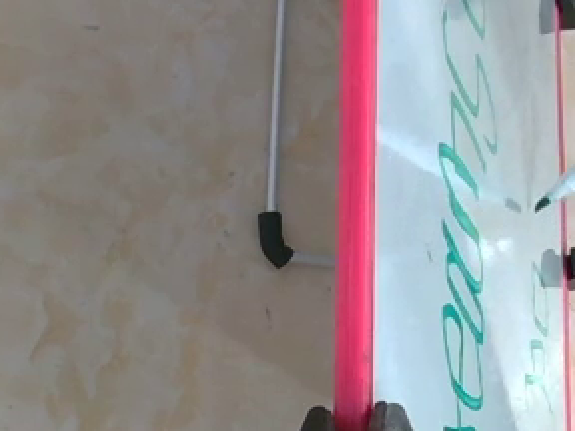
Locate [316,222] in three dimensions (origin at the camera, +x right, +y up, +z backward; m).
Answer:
(0.014, -0.004, -0.408)

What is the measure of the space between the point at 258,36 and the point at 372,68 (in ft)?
0.890

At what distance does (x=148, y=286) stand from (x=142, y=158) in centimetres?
5.6

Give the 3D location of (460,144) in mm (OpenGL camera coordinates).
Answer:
(43, 17, -216)

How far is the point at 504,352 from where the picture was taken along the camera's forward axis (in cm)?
25.1

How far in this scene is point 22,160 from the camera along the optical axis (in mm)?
362

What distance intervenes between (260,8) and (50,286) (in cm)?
16.8

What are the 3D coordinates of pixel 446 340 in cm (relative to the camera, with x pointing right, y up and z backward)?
(3.6, -2.8, -18.9)

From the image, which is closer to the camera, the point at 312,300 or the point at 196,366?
the point at 196,366

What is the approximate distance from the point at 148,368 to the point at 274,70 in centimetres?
15.3

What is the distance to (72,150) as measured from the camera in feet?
1.219

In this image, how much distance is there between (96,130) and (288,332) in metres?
0.119

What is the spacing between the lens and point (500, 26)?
287 millimetres

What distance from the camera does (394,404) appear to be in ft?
0.462

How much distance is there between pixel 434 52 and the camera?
0.198m

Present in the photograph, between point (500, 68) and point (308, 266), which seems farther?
point (308, 266)

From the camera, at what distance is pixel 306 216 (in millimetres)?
407

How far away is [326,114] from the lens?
16.74 inches

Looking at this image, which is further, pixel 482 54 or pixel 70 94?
pixel 70 94

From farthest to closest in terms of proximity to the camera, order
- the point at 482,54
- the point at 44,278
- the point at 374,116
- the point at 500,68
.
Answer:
the point at 44,278 > the point at 500,68 > the point at 482,54 > the point at 374,116

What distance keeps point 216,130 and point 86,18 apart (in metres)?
0.072

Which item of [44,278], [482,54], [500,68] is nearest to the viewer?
[482,54]

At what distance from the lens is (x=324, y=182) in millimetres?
416
